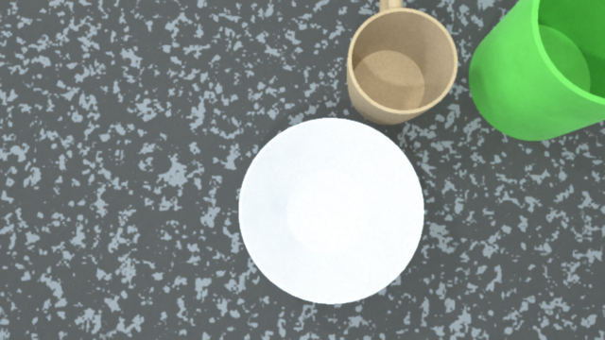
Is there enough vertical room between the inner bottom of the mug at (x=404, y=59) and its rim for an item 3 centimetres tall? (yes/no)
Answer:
yes
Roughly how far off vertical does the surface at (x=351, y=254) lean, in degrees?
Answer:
35
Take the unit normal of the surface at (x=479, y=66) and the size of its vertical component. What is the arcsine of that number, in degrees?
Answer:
0
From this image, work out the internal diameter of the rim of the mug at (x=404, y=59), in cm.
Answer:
7
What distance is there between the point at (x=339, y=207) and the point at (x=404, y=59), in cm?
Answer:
13
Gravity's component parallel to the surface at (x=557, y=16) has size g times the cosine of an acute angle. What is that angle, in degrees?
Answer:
0
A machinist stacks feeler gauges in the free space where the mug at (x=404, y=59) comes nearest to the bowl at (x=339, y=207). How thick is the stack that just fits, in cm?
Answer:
1
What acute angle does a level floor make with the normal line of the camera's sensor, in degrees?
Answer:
83
